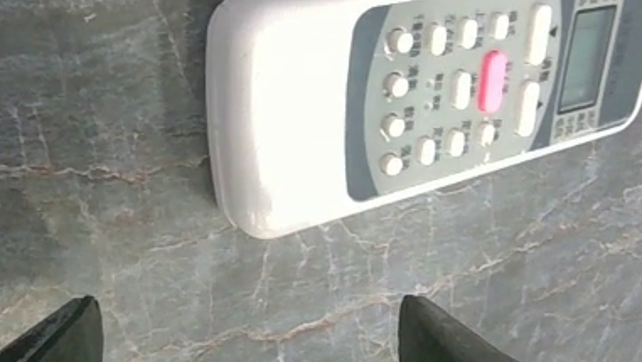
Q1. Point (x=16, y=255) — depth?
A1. Approximately 15 centimeters.

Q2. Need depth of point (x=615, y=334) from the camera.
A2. It's roughly 31 centimeters from the lens.

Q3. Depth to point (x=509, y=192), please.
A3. 23 centimeters, roughly.

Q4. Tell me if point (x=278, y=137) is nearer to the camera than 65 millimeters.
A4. nope

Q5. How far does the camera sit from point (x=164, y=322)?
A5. Somewhere near 17 centimeters.

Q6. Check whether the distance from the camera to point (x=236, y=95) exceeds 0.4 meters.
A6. nope

